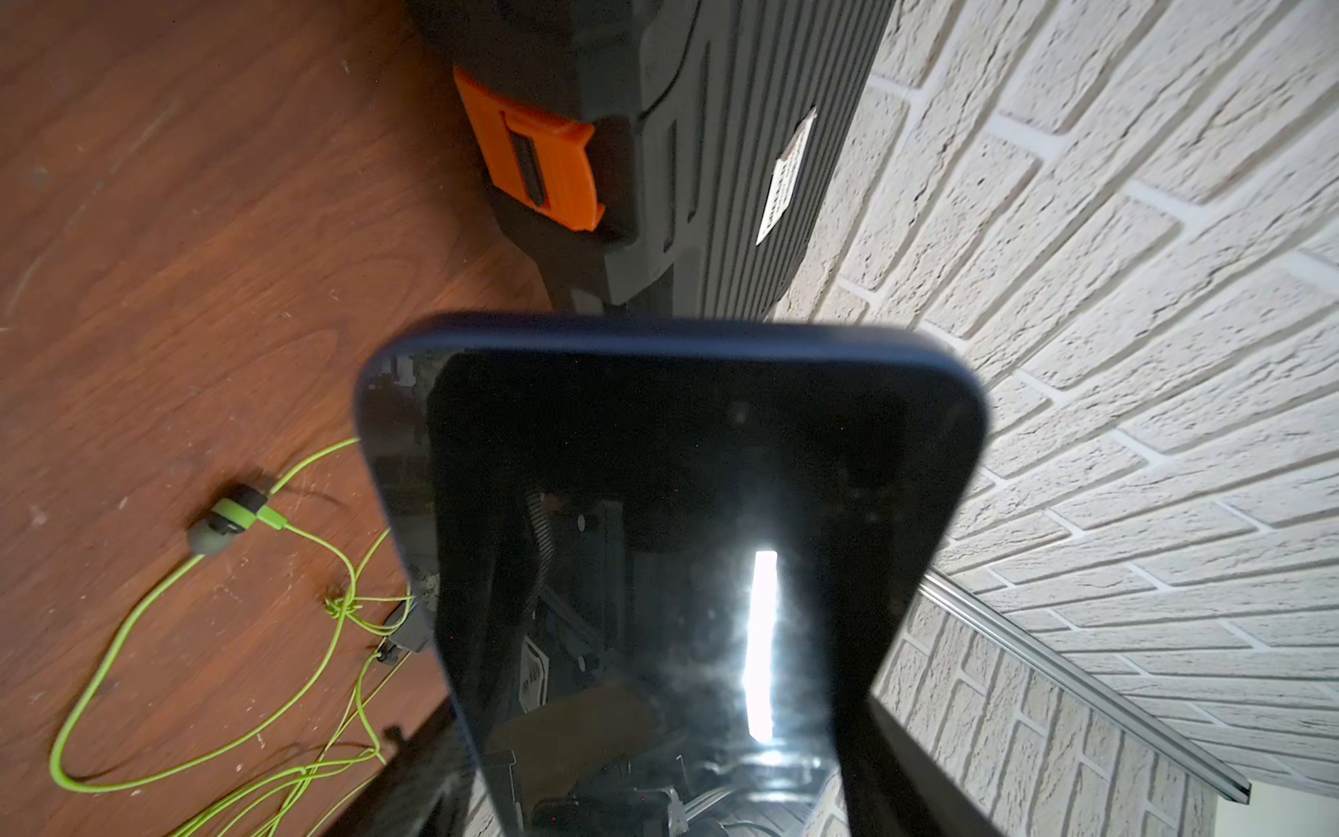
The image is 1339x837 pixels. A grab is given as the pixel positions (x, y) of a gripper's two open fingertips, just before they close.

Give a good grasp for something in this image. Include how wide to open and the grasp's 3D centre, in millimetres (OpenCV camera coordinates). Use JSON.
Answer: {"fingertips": [[215, 455], [249, 563]], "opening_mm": 57, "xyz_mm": [-157, 29, 172]}

